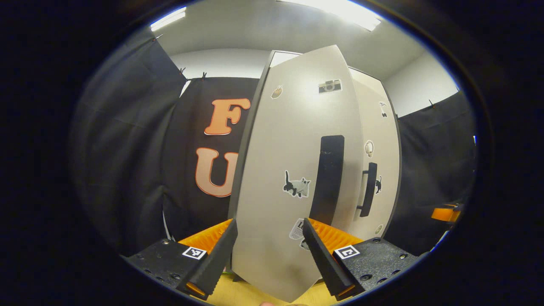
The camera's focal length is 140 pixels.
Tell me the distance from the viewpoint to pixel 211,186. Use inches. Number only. 31.8
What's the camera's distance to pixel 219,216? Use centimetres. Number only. 79.4
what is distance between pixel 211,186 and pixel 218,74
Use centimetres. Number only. 102.5
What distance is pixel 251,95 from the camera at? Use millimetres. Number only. 856
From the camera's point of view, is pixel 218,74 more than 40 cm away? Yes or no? yes
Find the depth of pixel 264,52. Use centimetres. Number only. 109.9
